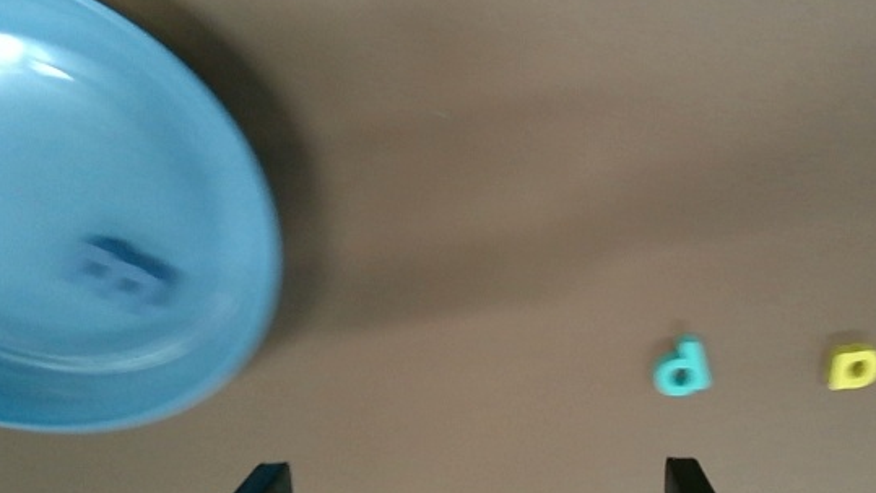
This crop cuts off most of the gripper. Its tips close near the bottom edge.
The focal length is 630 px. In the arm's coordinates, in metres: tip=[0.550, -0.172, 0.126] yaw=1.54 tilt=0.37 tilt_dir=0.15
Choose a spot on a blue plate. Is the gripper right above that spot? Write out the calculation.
Blue plate: at (138, 249)
Spot straight below the gripper: (477, 242)
Error right in the picture: about -0.144 m
Error up in the picture: about 0.008 m
Picture right, in the arm's axes = (cos(yaw), sin(yaw)) = (cos(1.54), sin(1.54)) = (0.031, 1.000)
Picture up, in the arm's axes = (-sin(yaw), cos(yaw)) = (-1.000, 0.031)
Move = error right * picture right + error up * picture up = -0.144 * (0.031, 1.000) + 0.008 * (-1.000, 0.031) = (-0.012, -0.144) m
Goal = tip + move = (0.550, -0.172) + (-0.012, -0.144) = (0.538, -0.316) m
Distance to move = sqrt((-0.012)^2 + (-0.144)^2) = 0.144 m
Lined up (within 0.02 m)? 0.144 >= 0.02, so no
